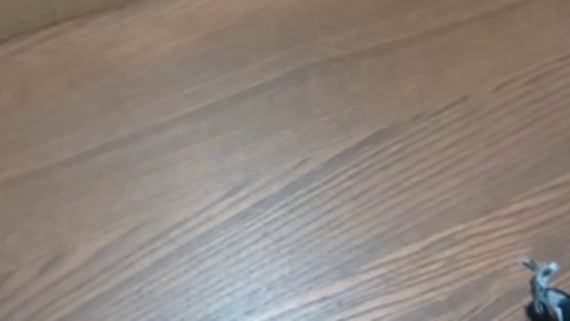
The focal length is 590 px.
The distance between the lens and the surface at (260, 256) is 56.6 cm.
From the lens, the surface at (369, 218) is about 59.0 cm away.
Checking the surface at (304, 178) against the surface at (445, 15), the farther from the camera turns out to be the surface at (445, 15).
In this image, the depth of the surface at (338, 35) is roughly 67.3 cm.
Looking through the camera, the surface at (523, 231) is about 60.0 cm away.
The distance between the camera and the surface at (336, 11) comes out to 68.5 cm.
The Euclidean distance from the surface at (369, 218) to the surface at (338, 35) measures 21.6 cm.
